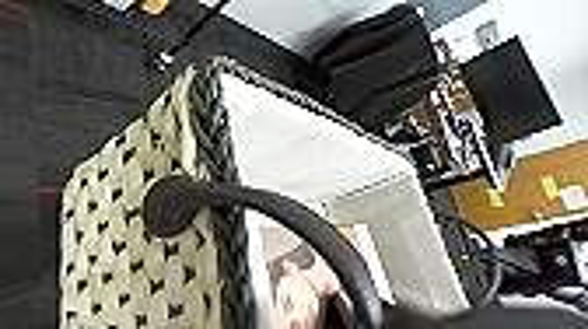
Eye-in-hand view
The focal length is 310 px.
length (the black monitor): 0.56 m
